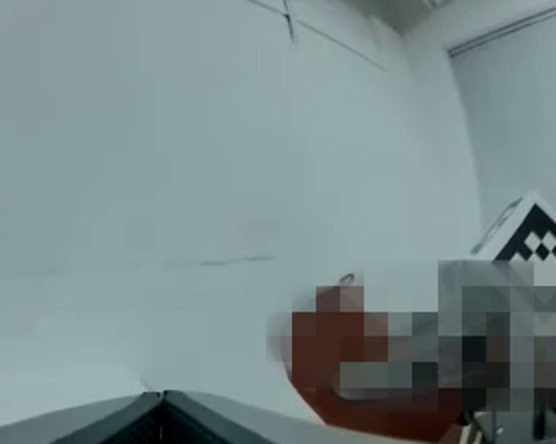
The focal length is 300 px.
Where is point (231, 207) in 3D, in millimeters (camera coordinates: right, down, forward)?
(-149, -50, 978)

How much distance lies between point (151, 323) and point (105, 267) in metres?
0.204

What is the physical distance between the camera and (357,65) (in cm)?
175.0

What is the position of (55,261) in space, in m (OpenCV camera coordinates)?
(-0.532, 0.091, 0.590)

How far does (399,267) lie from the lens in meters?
1.671

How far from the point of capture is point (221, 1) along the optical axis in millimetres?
1124

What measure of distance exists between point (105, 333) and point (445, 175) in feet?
8.295

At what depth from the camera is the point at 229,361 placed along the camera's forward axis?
896 millimetres

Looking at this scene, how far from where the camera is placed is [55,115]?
0.636 m

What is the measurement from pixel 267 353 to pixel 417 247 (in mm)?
1262

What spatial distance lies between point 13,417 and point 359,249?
1431mm

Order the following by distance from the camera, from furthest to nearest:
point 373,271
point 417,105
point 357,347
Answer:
point 417,105, point 373,271, point 357,347

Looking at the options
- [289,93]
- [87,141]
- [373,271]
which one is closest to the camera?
[87,141]

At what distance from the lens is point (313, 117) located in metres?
1.355

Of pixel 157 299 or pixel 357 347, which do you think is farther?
pixel 157 299

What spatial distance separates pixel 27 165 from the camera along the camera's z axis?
0.572 metres

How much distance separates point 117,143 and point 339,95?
3.828ft

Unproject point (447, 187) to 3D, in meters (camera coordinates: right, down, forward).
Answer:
(1.308, -0.273, 2.372)

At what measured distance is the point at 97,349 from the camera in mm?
627

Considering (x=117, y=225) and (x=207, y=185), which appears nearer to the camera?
(x=117, y=225)

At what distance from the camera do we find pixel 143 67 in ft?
2.757

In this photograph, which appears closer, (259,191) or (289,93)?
(259,191)

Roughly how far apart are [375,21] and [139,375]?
265.5 cm
